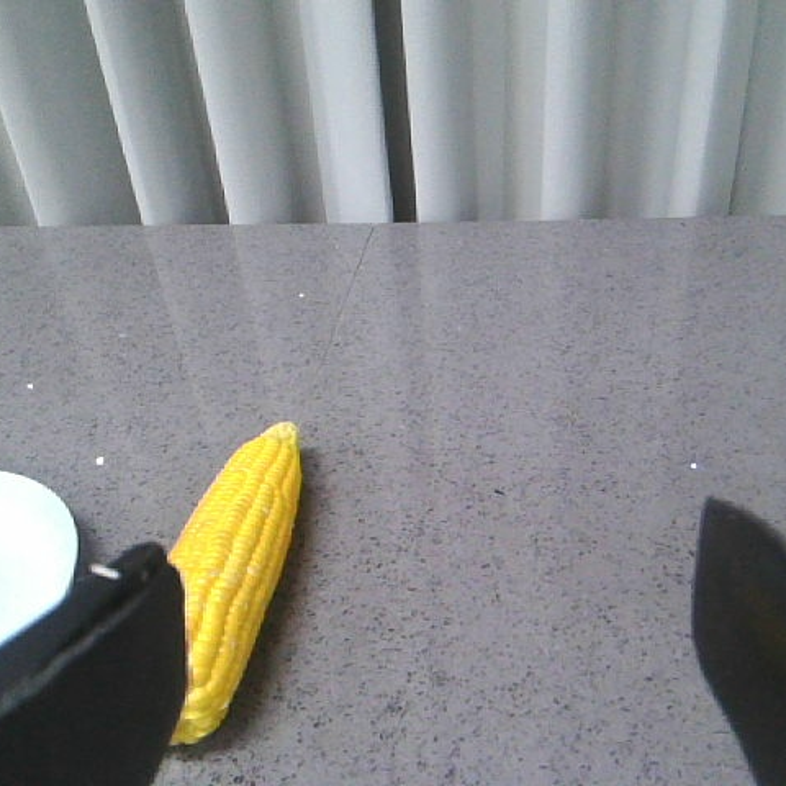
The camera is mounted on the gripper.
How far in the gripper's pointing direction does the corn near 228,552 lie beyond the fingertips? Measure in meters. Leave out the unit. 0.192
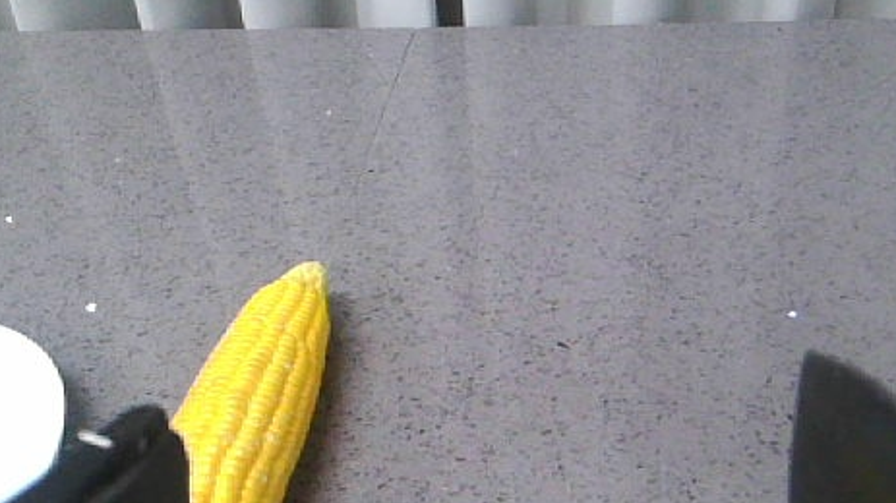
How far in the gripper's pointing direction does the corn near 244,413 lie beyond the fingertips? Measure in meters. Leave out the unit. 0.195
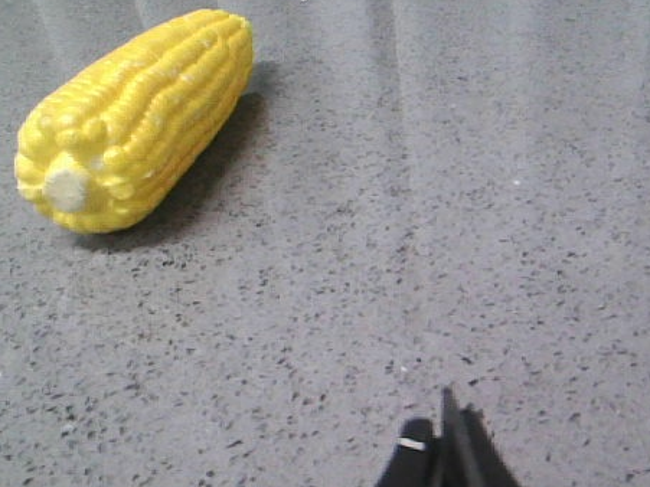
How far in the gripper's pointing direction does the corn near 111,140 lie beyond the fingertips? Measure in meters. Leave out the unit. 0.133
